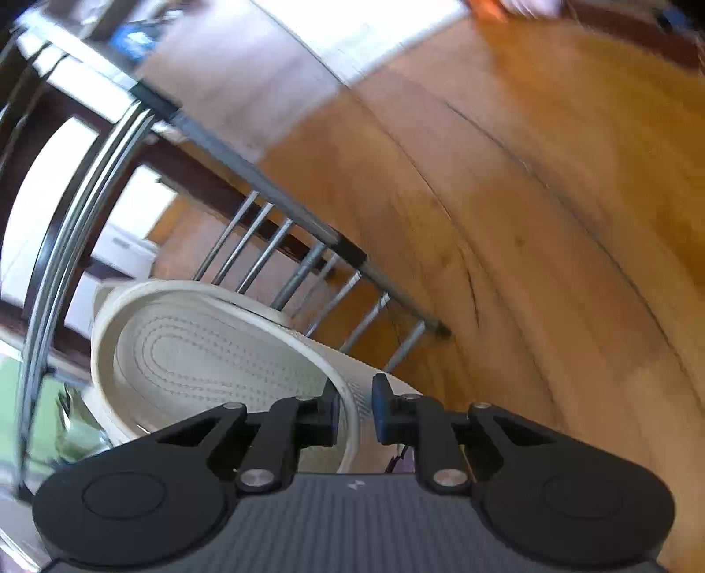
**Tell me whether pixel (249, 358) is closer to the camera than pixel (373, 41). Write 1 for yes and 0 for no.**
1

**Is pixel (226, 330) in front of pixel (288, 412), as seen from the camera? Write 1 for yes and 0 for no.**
0

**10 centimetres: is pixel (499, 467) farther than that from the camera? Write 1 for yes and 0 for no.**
0

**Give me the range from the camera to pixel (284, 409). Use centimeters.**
roughly 8.8 centimetres

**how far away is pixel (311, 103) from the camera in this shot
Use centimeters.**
roughly 100.6 centimetres

